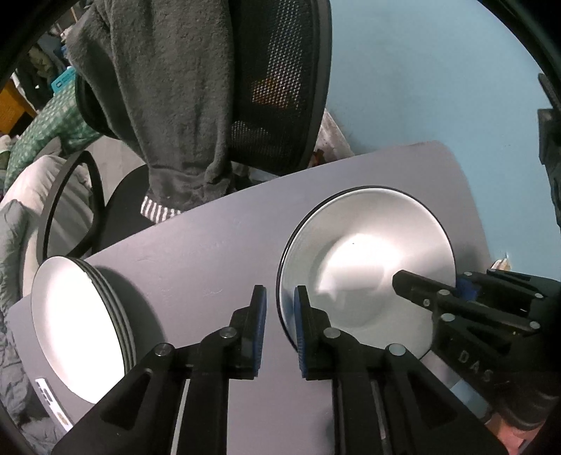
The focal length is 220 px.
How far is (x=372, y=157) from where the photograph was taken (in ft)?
0.733

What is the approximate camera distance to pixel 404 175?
0.734 ft

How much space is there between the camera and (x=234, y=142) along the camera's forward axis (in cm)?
31.0

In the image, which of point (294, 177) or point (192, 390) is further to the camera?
point (294, 177)

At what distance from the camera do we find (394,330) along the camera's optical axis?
120 mm

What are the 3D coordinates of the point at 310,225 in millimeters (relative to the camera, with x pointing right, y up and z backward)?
(16, 6, -115)

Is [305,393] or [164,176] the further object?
[164,176]

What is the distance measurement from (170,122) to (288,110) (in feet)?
0.613

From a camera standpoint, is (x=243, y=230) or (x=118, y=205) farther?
(x=118, y=205)

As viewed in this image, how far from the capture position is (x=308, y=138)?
8.25 inches

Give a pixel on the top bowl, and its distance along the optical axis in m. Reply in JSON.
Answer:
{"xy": [368, 266], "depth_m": 0.132}

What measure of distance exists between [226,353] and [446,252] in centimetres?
13.0

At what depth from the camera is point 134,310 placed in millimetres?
174

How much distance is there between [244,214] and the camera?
200 mm

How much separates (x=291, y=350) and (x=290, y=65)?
27.6 cm

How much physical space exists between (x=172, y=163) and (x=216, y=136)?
0.130m

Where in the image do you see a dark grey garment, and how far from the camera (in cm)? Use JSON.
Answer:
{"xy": [168, 95], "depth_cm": 21.8}

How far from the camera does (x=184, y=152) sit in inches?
12.58

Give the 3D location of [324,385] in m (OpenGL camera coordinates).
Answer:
(0.046, -0.153, -0.178)
